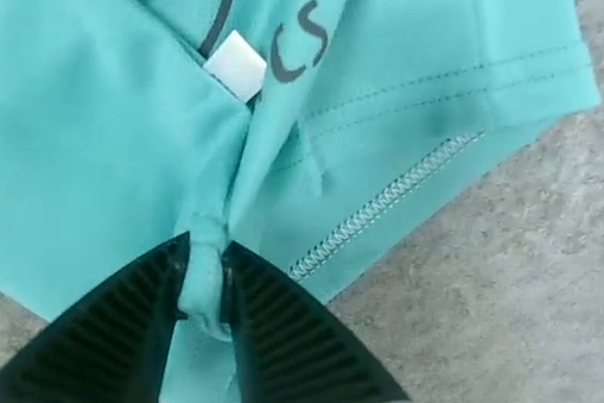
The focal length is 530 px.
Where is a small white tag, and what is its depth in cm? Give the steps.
Pixel: (236, 65)
Edges: (218, 48), (261, 86)
Size in pixels = sqrt((261 - 218)^2 + (86 - 48)^2) = 57 px
Actual size ≈ 1.4 cm
Depth = focal length * actual size / size in pixels = 530 * 1.4 / 57 = 13.0 cm
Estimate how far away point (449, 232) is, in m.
0.17
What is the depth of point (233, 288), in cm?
11.5
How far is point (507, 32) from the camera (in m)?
0.13
